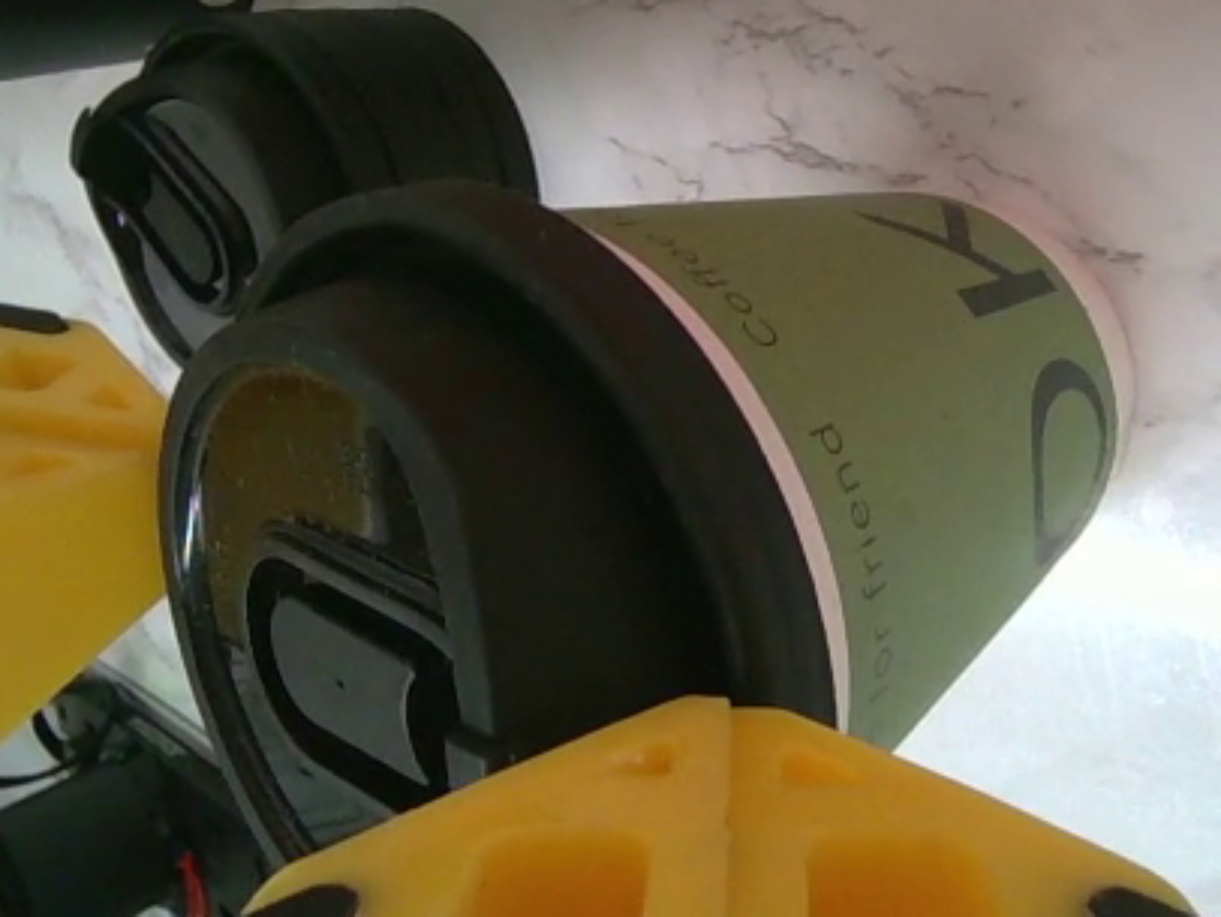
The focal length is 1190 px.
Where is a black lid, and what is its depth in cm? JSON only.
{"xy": [257, 118], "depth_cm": 23.1}
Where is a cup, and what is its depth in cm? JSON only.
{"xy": [524, 476], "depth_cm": 9.2}
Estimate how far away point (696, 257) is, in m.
0.117
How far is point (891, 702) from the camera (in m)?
0.112
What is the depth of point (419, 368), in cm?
9.6
